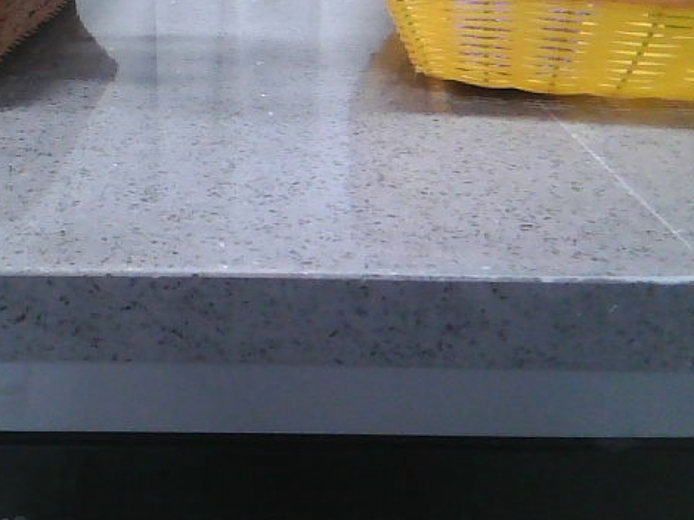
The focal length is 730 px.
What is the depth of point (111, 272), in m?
0.251
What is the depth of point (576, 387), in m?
0.291
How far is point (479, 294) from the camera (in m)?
0.251
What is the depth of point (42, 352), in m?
0.264
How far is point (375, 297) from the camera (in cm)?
25.1
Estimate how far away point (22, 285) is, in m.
0.253
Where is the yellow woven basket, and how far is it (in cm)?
(586, 37), 35.3 cm
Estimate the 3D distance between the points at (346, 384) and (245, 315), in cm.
6.5
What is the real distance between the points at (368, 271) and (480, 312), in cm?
4.3
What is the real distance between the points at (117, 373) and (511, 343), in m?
0.151
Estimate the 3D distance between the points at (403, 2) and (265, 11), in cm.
51.3
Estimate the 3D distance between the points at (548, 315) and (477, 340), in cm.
2.6
